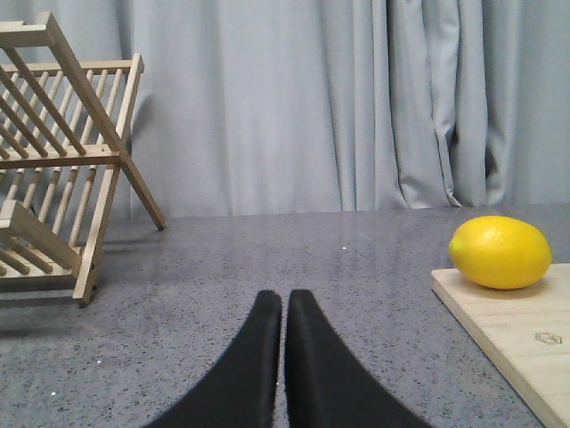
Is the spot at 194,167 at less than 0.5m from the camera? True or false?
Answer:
false
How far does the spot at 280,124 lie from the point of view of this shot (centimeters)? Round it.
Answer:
Approximately 76cm.
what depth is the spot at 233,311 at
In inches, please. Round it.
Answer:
Estimated at 17in.
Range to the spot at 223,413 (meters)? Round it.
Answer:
About 0.06m.
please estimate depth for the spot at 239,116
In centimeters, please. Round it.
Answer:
Somewhere near 77cm.
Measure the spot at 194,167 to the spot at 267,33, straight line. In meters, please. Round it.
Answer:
approx 0.26m
